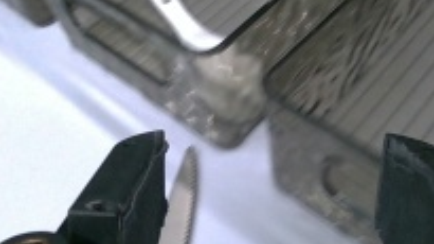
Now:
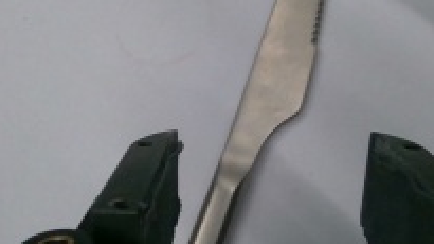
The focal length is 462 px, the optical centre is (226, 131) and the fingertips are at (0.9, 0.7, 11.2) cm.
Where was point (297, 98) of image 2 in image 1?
out of view
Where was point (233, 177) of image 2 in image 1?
out of view
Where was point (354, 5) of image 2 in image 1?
[214, 241]
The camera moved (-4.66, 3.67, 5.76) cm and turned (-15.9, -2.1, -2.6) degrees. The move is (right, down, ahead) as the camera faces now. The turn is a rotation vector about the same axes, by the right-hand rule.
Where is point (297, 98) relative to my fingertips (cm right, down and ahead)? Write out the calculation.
In image 1: out of view, so can't triangulate
Depth ≈ 15.9 cm
Right of the camera = (x − centre x) × depth ÷ focal length = (297 − 226) × 15.9 ÷ 462 = 2.4 cm
Down from the camera = (y − centre y) × depth ÷ focal length = (98 − 131) × 15.9 ÷ 462 = -1.1 cm
From the fingertips = (right, down, depth) − fingertips = (2.4, -1.1, 15.9) − (0.9, 0.7, 11.2) = (1.5, -1.8, 4.7) cm
Between the fingers? no
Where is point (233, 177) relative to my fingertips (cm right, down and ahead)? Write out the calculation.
In image 1: out of view, so can't triangulate
Depth ≈ 15.4 cm
Right of the camera = (x − centre x) × depth ÷ focal length = (233 − 226) × 15.4 ÷ 462 = 0.2 cm
Down from the camera = (y − centre y) × depth ÷ focal length = (177 − 131) × 15.4 ÷ 462 = 1.5 cm
From the fingertips = (right, down, depth) − fingertips = (0.2, 1.5, 15.4) − (0.9, 0.7, 11.2) = (-0.7, 0.8, 4.2) cm
Between the fingers? no
